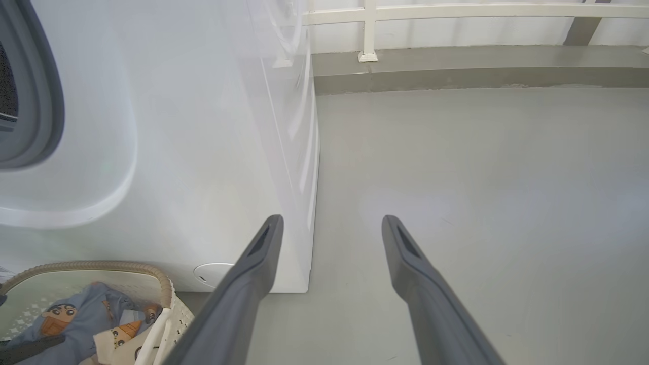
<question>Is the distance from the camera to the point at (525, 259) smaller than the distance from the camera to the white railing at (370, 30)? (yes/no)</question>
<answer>Yes</answer>
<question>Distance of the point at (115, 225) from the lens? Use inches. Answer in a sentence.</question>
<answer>The point at (115, 225) has a depth from the camera of 10.5 inches.</answer>
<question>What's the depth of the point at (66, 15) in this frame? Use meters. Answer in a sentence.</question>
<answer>The point at (66, 15) sits 0.135 meters from the camera.</answer>
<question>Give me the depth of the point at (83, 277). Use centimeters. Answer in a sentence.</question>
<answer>The point at (83, 277) lies at roughly 34.5 centimeters from the camera.</answer>
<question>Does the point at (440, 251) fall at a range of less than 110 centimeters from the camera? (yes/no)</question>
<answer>Yes</answer>
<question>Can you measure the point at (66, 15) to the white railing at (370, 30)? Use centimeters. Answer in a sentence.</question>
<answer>The distance from the point at (66, 15) to the white railing at (370, 30) is 83.3 centimeters.</answer>
